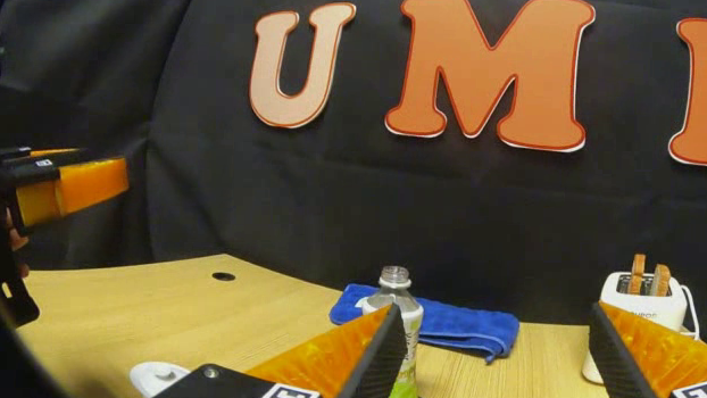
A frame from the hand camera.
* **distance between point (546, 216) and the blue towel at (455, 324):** 24.8 cm
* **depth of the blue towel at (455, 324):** 53.8 cm
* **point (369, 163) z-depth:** 67.3 cm
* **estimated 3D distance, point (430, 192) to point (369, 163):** 13.1 cm
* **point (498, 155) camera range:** 54.7 cm
